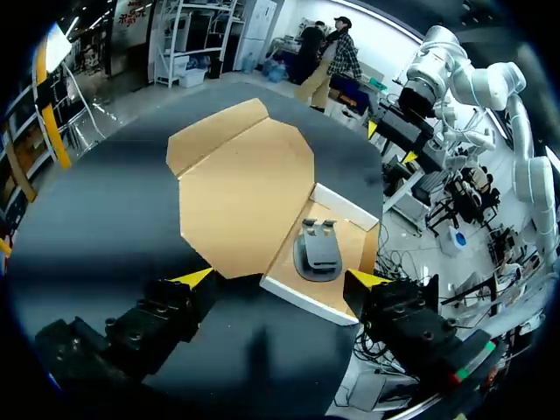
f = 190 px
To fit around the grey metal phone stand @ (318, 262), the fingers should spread 71mm.
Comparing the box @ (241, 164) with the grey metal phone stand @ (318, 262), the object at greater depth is the grey metal phone stand.
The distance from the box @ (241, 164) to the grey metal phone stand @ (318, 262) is 167mm.
